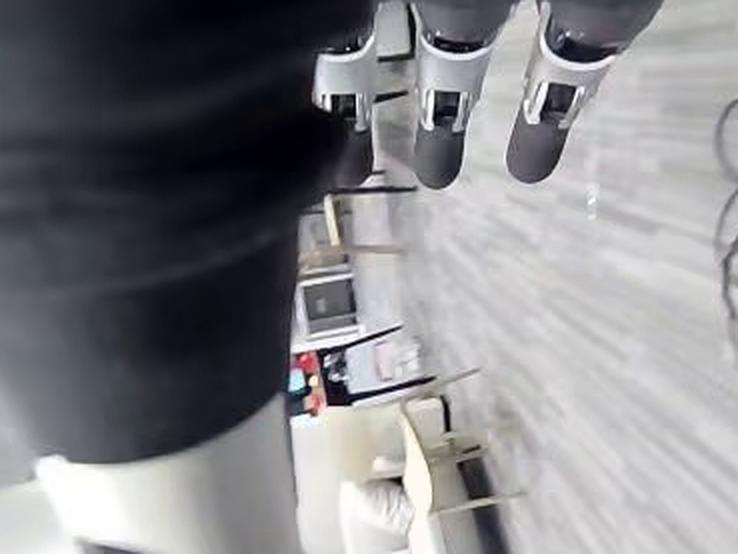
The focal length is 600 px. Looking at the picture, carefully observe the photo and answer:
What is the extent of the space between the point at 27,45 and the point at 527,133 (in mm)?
130

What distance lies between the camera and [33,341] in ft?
0.216

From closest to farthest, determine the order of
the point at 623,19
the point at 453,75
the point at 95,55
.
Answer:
the point at 95,55 < the point at 623,19 < the point at 453,75

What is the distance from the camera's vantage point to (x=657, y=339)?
4.176 feet

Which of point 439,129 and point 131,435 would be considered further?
point 439,129

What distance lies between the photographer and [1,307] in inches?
2.49

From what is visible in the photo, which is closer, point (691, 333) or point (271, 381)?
point (271, 381)

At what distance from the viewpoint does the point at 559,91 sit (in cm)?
14.0

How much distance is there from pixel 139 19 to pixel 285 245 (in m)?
0.031

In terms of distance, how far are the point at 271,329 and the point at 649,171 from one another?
1284 mm

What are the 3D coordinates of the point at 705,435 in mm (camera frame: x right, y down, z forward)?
(638, 302, 1178)

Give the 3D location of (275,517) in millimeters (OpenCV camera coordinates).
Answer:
(-14, 37, 92)

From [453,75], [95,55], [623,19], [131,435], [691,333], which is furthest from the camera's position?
[691,333]

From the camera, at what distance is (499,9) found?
102mm

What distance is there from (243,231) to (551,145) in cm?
11.5

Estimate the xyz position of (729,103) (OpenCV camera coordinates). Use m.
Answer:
(0.579, -0.280, 1.013)

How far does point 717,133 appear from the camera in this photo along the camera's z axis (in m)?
1.045

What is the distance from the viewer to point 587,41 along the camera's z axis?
113mm

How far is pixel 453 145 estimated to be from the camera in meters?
0.166

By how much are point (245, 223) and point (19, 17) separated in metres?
0.027

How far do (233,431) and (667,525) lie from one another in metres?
1.516

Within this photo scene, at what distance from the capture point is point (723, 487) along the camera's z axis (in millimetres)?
1156
